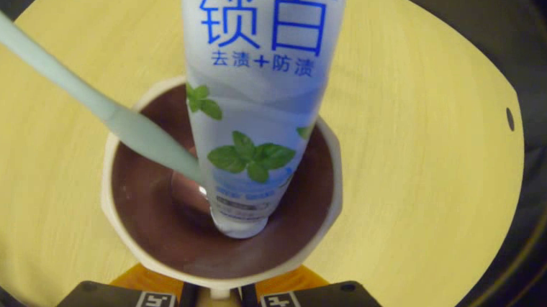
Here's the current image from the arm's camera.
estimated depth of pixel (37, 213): 0.127 m.
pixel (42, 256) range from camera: 0.121 m.
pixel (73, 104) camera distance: 0.146 m.
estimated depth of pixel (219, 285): 0.076 m.
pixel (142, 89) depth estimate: 0.160 m.
